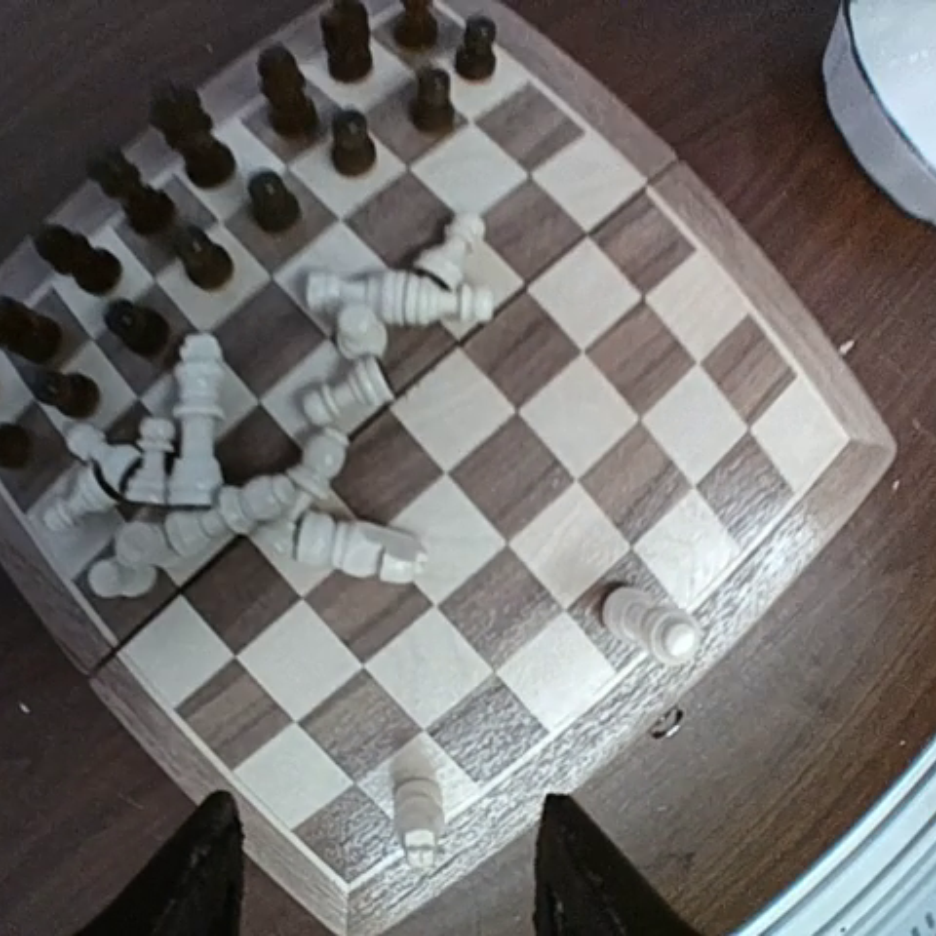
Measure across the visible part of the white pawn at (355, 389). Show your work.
True span ≈ 2.7 cm
Opposite edges: (305, 413), (383, 377)
Span in pixels = sqrt((383 - 305)^2 + (413 - 377)^2) = 86 px
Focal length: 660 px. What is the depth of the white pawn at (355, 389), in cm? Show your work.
Distance from the camera = focal length * true span / span in pixels = 660 * 2.7 / 86 = 20.7 cm
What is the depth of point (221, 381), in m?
0.21
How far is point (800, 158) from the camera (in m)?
0.23
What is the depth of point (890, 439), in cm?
20.3
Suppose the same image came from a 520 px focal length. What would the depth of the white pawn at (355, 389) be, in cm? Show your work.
Distance from the camera = focal length * true span / span in pixels = 520 * 2.7 / 86 = 16.3 cm
